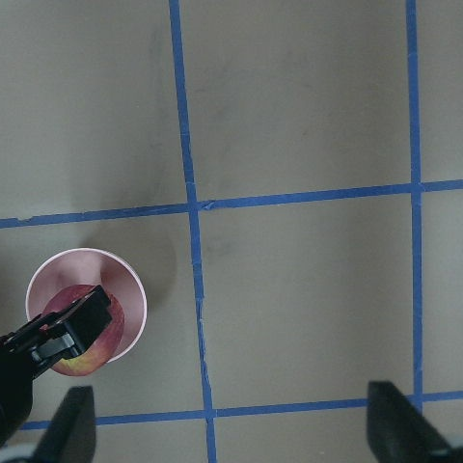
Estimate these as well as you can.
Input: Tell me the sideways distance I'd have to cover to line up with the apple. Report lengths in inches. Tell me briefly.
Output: In the left-right direction, the apple is displaced from the claw by 4.1in left.
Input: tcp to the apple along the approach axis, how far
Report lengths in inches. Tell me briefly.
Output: Along the gripper's pointing direction, the apple lies ahead of the fingertips by 9.4in.
